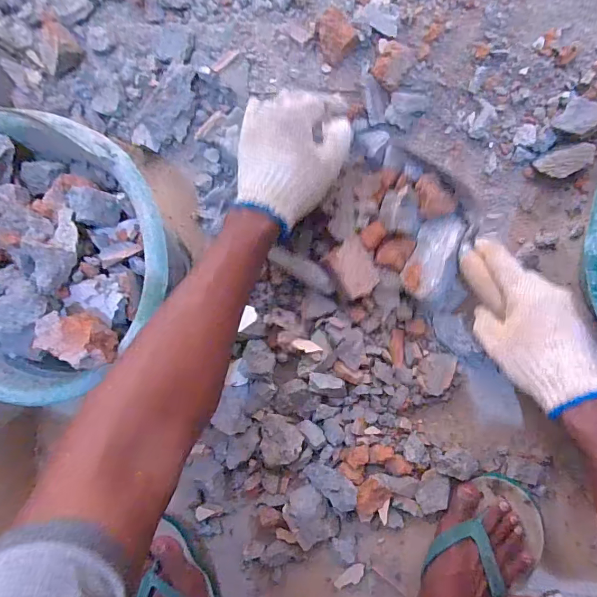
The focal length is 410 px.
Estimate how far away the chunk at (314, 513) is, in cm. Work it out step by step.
Edges: (294, 489), (324, 541)
True size ≈ 7.5 cm
Size in the image = √((324 - 294)² + (541 - 489)²) = 60 px
Distance = focal length × true size / size in the image = 410 × 7.5 / 60 = 51.2 cm
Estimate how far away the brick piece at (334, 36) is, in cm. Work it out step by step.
Edges: (321, 15), (354, 48)
True size ≈ 5.3 cm
Size in the image = √((354 - 321)² + (48 - 15)²) = 47 px
Distance = focal length × true size / size in the image = 410 × 5.3 / 47 = 46.2 cm
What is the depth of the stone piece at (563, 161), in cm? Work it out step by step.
Edges: (538, 172), (595, 145)
True size ≈ 6.9 cm
Size in the image = √((595 - 538)² + (172 - 145)²) = 63 px
Distance = focal length × true size / size in the image = 410 × 6.9 / 63 = 44.9 cm
